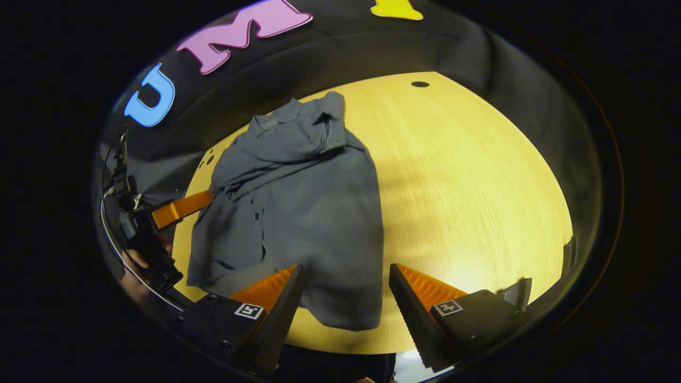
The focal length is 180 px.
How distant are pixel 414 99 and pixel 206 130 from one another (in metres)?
0.790

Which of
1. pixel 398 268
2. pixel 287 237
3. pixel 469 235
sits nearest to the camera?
pixel 398 268

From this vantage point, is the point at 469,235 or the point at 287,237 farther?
the point at 287,237

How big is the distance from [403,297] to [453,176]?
19.4cm

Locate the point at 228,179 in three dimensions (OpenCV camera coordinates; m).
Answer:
(-0.253, -0.041, 0.319)

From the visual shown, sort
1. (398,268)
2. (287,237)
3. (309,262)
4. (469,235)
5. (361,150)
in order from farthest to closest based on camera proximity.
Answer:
1. (361,150)
2. (287,237)
3. (309,262)
4. (469,235)
5. (398,268)

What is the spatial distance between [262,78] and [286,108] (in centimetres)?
16.0

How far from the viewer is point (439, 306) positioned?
6.0 centimetres

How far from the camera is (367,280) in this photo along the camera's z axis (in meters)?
0.174

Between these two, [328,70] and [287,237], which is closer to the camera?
[287,237]

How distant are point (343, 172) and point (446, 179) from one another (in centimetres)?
15.8

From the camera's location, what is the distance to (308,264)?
20.3 cm

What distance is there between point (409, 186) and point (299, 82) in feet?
1.713

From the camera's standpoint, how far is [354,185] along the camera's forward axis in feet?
0.817

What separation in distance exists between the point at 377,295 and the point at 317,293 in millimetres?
73

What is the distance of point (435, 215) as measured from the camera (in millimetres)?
190

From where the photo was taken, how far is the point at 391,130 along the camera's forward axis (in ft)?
0.955

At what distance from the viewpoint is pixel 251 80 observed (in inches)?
14.25

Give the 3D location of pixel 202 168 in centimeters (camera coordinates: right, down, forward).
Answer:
(-61.1, -13.4, 55.6)

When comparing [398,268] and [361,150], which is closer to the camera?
[398,268]

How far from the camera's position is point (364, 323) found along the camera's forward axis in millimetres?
142

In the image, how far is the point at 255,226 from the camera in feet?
0.869

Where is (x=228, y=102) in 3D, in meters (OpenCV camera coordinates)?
(-0.405, -0.379, 0.419)
